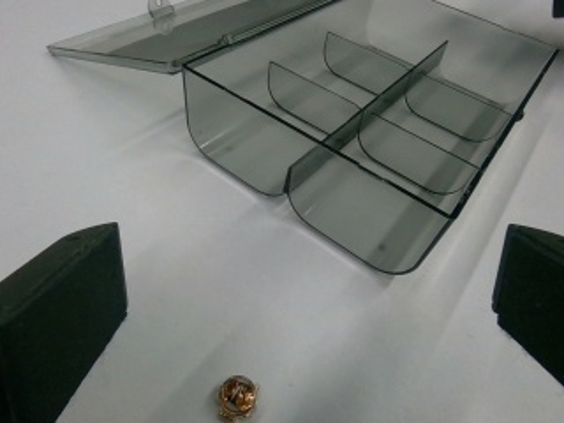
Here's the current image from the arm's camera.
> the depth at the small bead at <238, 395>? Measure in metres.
0.119 metres
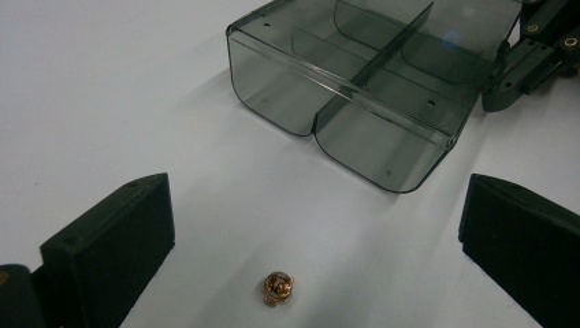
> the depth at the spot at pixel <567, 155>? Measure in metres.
0.191 metres
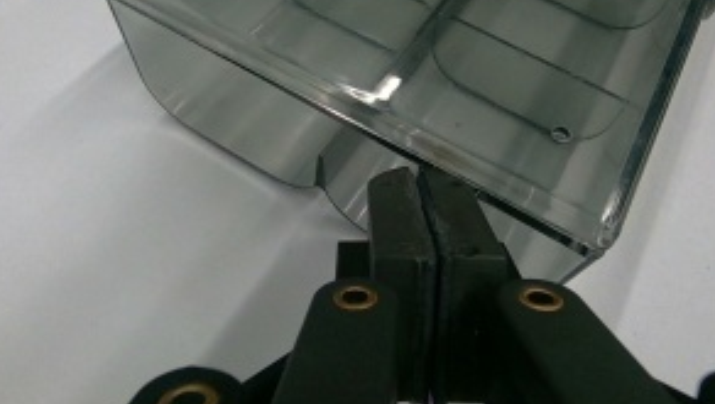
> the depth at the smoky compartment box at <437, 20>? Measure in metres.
0.158 metres
